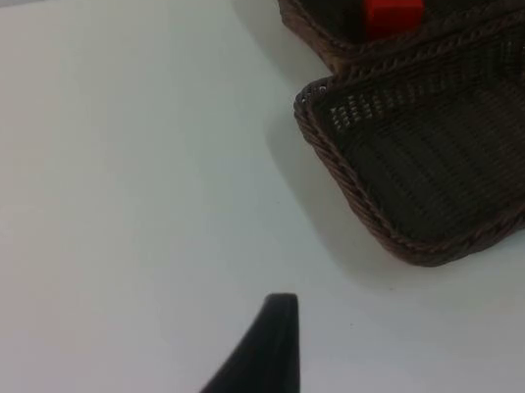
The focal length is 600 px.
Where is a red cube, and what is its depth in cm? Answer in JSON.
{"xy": [393, 4], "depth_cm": 57.0}
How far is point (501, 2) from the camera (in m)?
0.578
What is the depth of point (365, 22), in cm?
60.2
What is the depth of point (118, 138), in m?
0.545
